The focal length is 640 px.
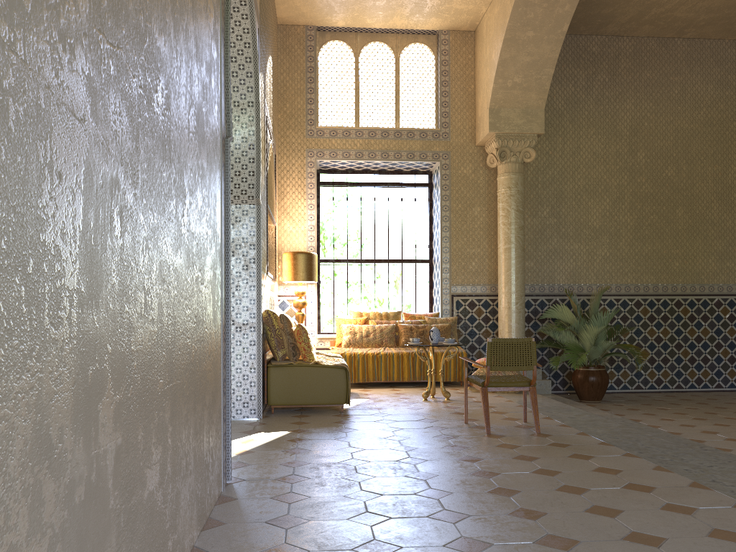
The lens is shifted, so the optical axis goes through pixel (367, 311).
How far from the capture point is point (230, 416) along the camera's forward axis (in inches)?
226

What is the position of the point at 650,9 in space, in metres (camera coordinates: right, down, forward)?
(6.02, -6.45, 13.59)

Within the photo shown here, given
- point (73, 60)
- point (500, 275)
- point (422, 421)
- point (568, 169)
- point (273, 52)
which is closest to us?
point (73, 60)

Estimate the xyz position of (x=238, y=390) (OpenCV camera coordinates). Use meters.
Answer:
(-1.87, 1.14, 9.16)

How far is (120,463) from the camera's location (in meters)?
2.60

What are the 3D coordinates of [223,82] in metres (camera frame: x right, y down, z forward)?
(-1.27, -2.03, 5.62)

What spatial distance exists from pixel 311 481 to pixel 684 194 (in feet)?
42.4

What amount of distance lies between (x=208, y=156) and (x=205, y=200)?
15.1 inches

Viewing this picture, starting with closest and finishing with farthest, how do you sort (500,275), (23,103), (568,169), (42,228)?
1. (23,103)
2. (42,228)
3. (500,275)
4. (568,169)

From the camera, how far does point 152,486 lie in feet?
10.2

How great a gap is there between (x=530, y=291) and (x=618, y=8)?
6291mm

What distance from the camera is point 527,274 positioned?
48.1 feet

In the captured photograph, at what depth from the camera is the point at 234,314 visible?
9168 mm

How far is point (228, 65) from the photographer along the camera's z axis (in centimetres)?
577

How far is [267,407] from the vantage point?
1032 cm

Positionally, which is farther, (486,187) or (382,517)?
(486,187)

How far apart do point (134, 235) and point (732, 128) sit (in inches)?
636

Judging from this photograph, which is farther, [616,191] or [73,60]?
[616,191]

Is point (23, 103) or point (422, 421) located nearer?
point (23, 103)

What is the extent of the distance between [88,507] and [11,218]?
3.59 feet

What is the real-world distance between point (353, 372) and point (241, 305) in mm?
4303

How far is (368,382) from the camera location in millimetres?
13108

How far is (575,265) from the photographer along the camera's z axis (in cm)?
1476
